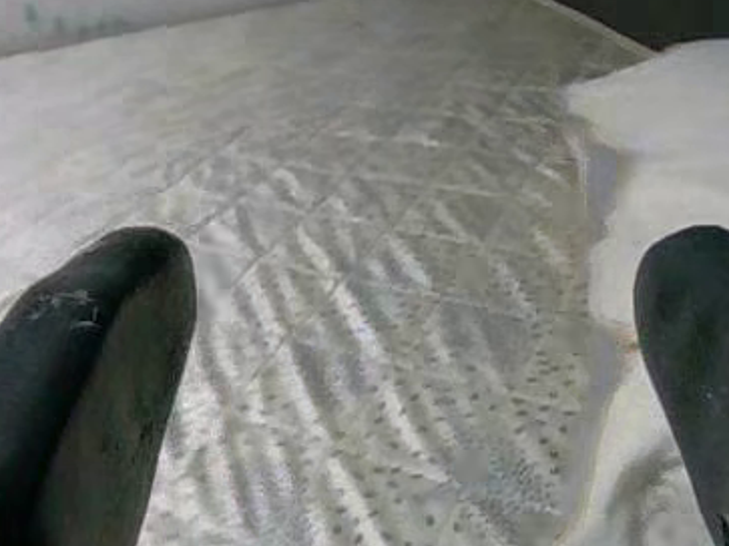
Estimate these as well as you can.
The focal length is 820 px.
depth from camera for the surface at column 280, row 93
112.7 cm

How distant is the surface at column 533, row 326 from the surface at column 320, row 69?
62.9 cm

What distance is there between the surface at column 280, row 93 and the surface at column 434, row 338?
55.8 cm

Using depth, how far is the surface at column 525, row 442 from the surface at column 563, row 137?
47.5 cm

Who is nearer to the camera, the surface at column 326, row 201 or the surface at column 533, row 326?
the surface at column 533, row 326

